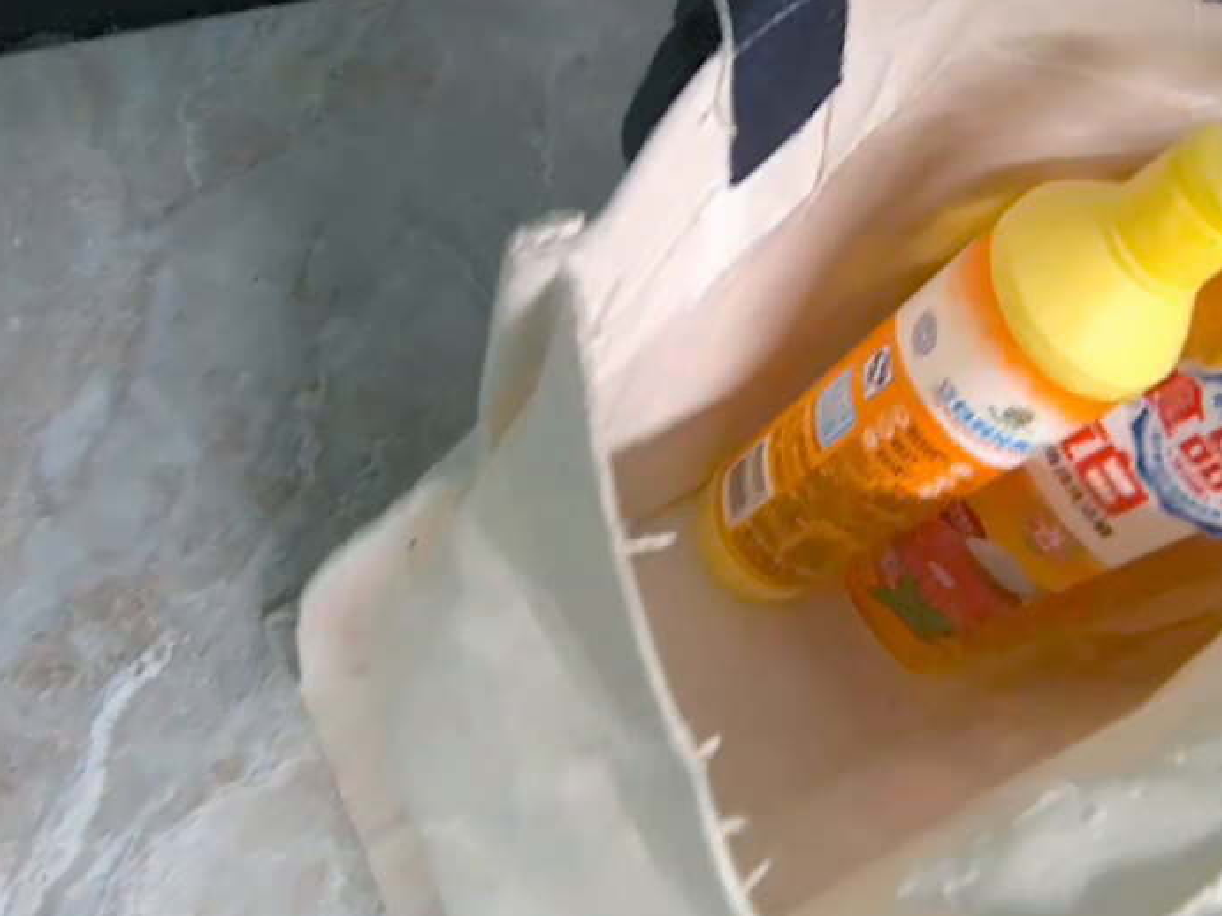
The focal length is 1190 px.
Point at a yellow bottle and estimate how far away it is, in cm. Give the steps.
Location: (1037, 335)
Opposite edges: (936, 275), (1042, 449)
Size in pixels = √((1042 - 936)² + (449 - 275)²) = 204 px
True size ≈ 5.1 cm
Distance = focal length × true size / size in pixels = 1190 × 5.1 / 204 = 29.8 cm
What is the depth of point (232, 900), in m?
0.344
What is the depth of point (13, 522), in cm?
35.5
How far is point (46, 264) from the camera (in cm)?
38.6
